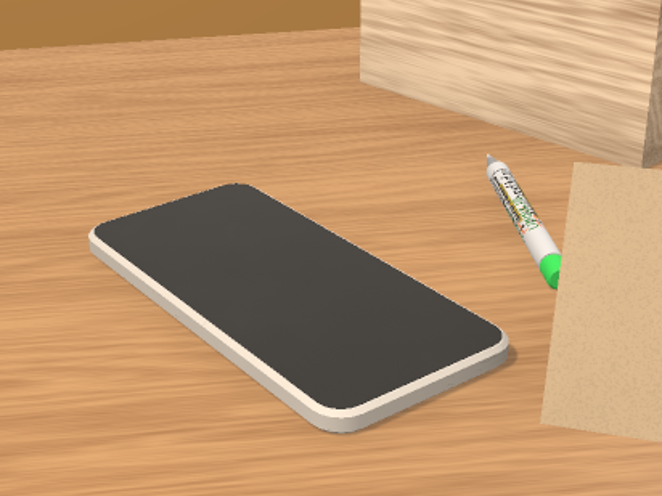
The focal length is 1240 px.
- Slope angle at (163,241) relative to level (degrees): 0°
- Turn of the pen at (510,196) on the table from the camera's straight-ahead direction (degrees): 7°
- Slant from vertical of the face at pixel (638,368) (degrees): 46°
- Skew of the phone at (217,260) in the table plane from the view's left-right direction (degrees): 52°
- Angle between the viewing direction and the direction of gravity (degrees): 62°
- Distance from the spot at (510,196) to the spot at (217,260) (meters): 0.120 meters
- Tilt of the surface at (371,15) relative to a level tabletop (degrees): 90°
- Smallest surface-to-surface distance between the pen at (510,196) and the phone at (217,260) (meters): 0.038 meters
